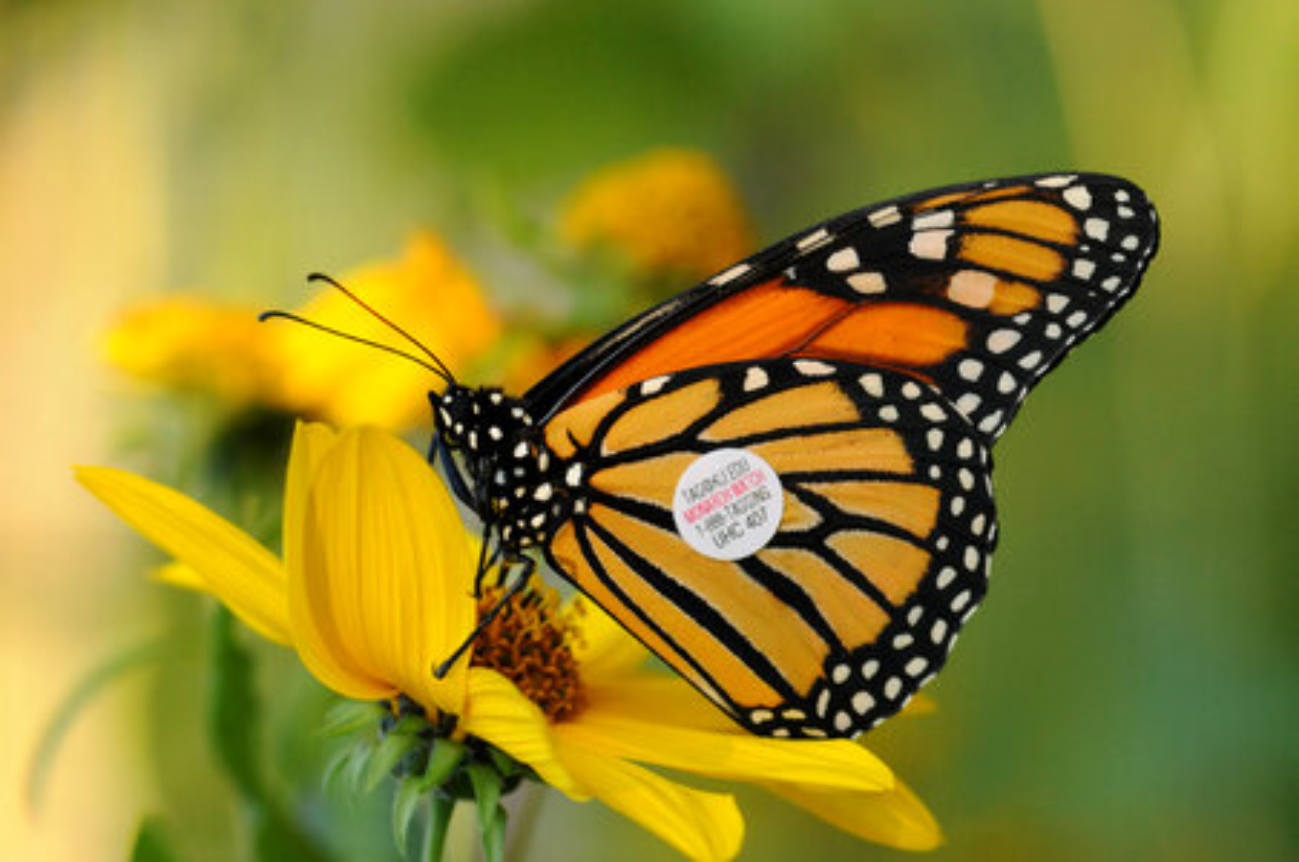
Input: Depth of the monarch butterfly at pixel (806, 443) from the viewer? No need to be exact.
Output: about 0.17 m
